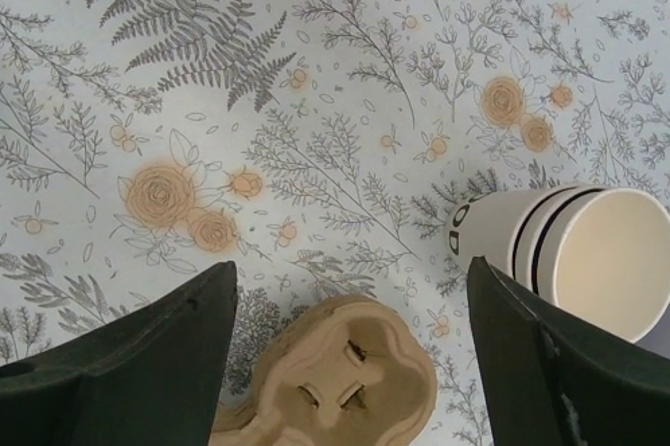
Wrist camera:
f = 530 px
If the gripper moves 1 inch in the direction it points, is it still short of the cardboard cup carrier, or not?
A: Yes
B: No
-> A
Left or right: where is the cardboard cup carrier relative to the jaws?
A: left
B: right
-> A
